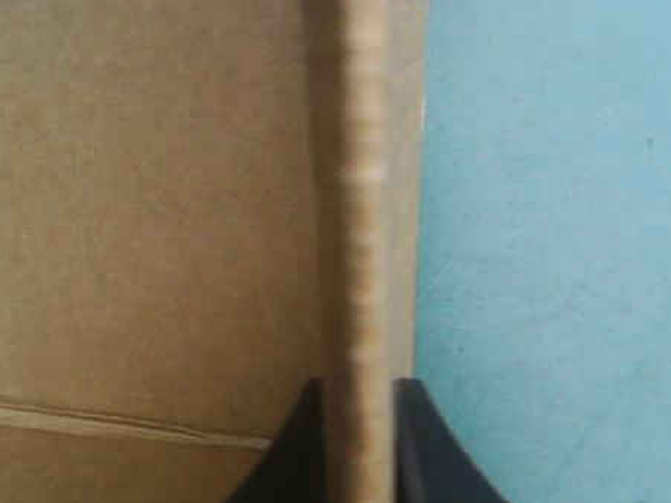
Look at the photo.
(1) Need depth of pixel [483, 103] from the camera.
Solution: 12.2 inches
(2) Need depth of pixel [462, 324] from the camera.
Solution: 11.7 inches
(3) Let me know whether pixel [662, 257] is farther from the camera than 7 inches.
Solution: yes
